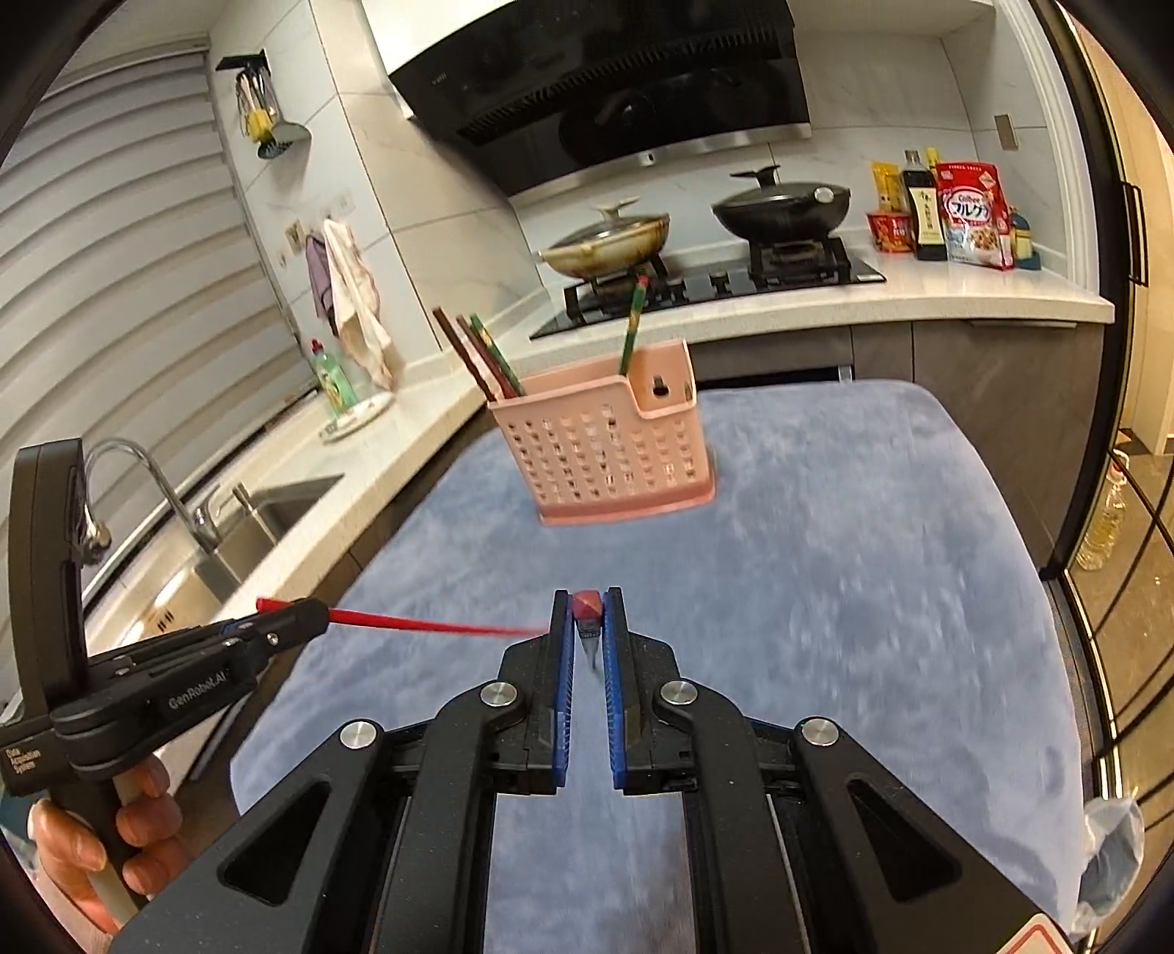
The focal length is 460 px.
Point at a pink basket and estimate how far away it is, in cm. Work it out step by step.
Location: (601, 445)
Opposite edges: (516, 460), (699, 419)
Span in pixels = sqrt((699 - 516)^2 + (460 - 419)^2) = 188 px
Actual span: about 17.9 cm
Depth = focal length * actual span / span in pixels = 460 * 17.9 / 188 = 43.8 cm
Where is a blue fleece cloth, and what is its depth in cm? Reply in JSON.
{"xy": [858, 577], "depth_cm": 29.9}
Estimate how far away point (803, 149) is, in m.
0.855
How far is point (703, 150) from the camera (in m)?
0.917
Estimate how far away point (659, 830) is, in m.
0.207
